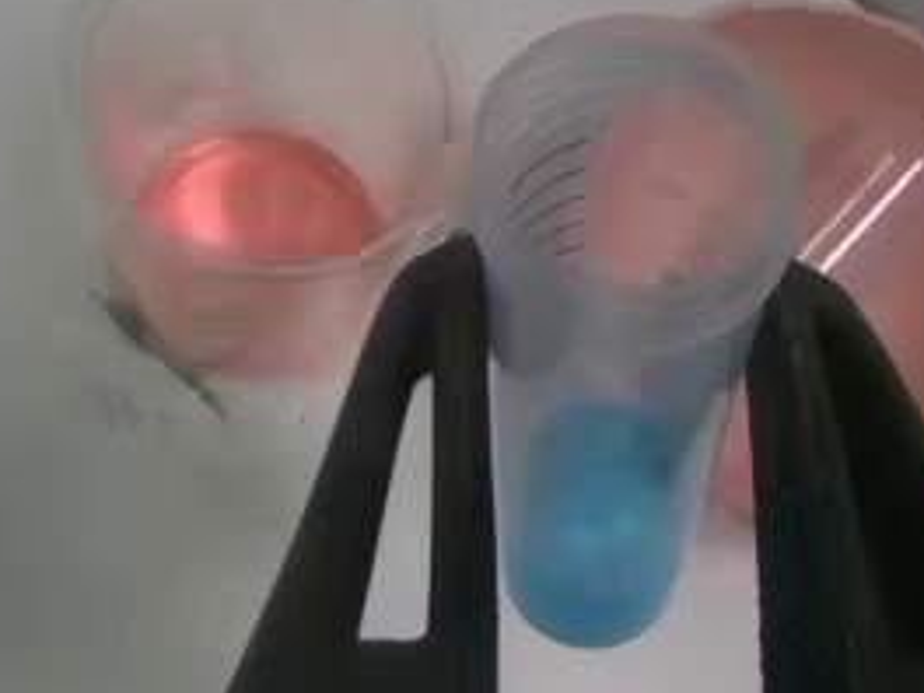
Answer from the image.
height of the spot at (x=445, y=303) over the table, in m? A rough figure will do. approximately 0.20 meters
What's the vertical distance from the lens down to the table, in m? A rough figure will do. approximately 0.32 meters
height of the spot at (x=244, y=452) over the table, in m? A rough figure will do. approximately 0.00 meters
